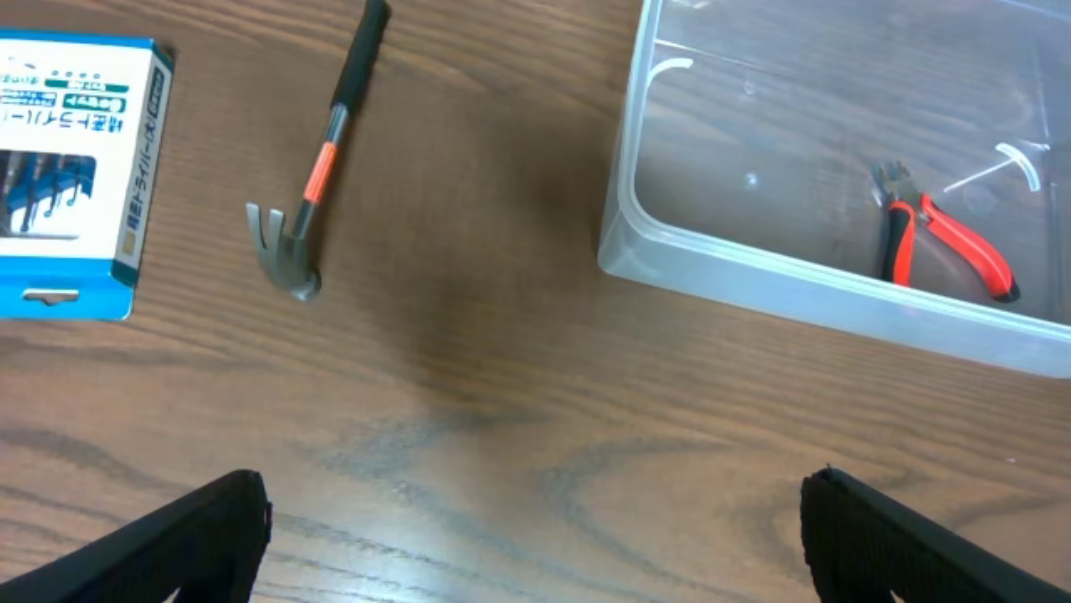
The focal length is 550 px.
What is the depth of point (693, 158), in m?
0.333
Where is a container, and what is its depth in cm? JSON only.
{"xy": [790, 91], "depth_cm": 35.3}
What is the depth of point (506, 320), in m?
0.298
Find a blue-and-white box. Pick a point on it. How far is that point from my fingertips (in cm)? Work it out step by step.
Where the fingertips would meet: pixel (532, 494), depth ~ 9.5 cm
Blue-and-white box: pixel (84, 82), depth ~ 27.7 cm
Forward = object depth - fingertip depth = 27.7 - 9.5 = 18.2 cm
Right of the fingertips ~ -23.3 cm
Down from the fingertips ~ -14.6 cm
Total distance = sqrt(forward**2 + right**2 + down**2) = sqrt(18.2**2 + (-23.3)**2 + (-14.6)**2) = 33.0 cm
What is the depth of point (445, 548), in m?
0.269
